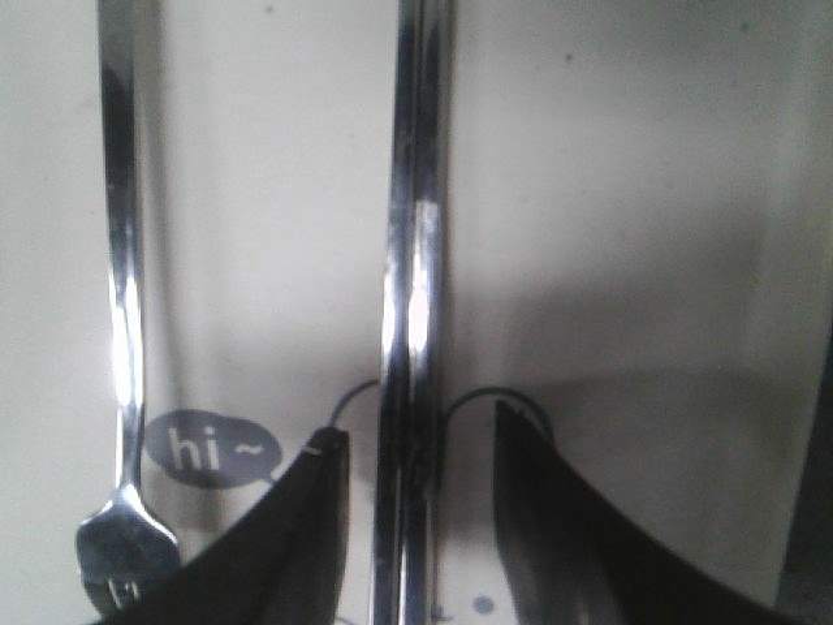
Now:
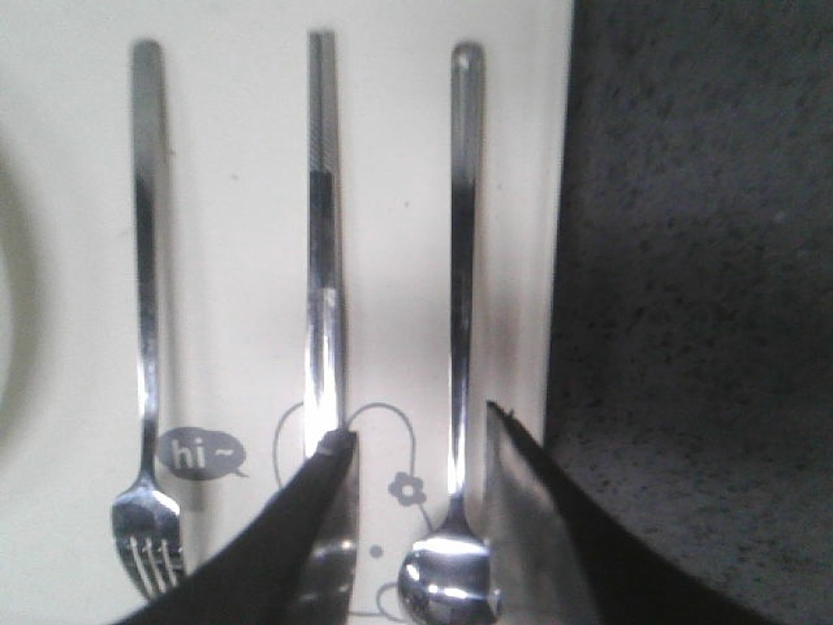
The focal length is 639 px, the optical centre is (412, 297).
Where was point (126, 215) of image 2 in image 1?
[87, 69]
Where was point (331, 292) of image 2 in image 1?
[430, 208]
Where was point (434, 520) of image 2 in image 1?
hidden
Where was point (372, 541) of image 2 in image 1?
[478, 591]
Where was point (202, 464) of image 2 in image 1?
[215, 464]
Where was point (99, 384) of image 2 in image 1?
[54, 341]
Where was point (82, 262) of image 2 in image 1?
[19, 147]
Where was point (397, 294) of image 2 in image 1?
[539, 215]
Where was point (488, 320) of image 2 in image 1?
[694, 263]
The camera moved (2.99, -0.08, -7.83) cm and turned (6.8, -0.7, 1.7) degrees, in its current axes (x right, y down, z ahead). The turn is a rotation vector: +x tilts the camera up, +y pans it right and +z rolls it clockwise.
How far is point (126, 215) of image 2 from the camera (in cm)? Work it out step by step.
Match in image 1: (87, 69)
Lens distortion: small
Without the rotation = (87, 69) rotated by (-6.8, 0.7, -1.7) degrees = (102, 162)
Parallax in y = 162 - 215 = -53 px
Pixels from centre = 162 - 297 = -135 px
Depth = (focal length · move down - pixels from centre · move ahead) / parallax = (639 · (-0.08) - (-135) · (-7.83)) / (-53) = (-51.12 - 1057.05) / (-53) = -1108.17 / (-53) = 20.9 cm
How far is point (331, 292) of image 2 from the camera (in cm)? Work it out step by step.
Match in image 1: (430, 208)
Lens distortion: small
Without the rotation = (430, 208) rotated by (-6.8, 0.7, -1.7) degrees = (436, 284)
Parallax in x = 436 - 331 = 105 px
Pixels from centre = 436 - 412 = 24 px
Depth = (focal length · move right - pixels from centre · move ahead) / parallax = (639 · 2.99 - 24 · (-7.83)) / 105 = (1910.61 - (-187.92)) / 105 = 2098.53 / 105 = 20.0 cm
